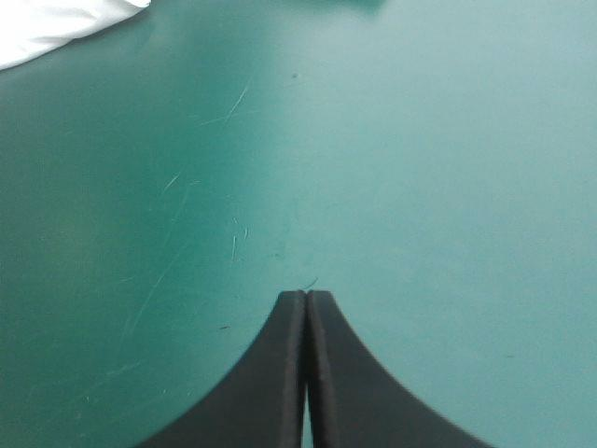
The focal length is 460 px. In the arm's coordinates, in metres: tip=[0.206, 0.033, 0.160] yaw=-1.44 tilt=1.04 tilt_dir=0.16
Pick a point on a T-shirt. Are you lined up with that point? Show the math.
T-shirt: at (56, 23)
Going straight down, the gripper lands at: (307, 410)
Offset right in the image ≈ -0.184 m
Offset up in the image ≈ 0.260 m
Image right, in the arm's axes = (cos(yaw), sin(yaw)) = (cos(-1.44), sin(-1.44)) = (0.130, -0.991)
Image up, in the arm's axes = (-sin(yaw), cos(yaw)) = (0.991, 0.130)
Move = offset right × image right + offset up × image up = -0.184 × (0.130, -0.991) + 0.260 × (0.991, 0.130) = (0.234, 0.216) m
Target = tip + move = (0.206, 0.033) + (0.234, 0.216) = (0.440, 0.249) m
Distance to move = √(0.234² + 0.216²) = 0.318 m
Lined up (within 0.02 m)? 0.318 ≥ 0.02, so no
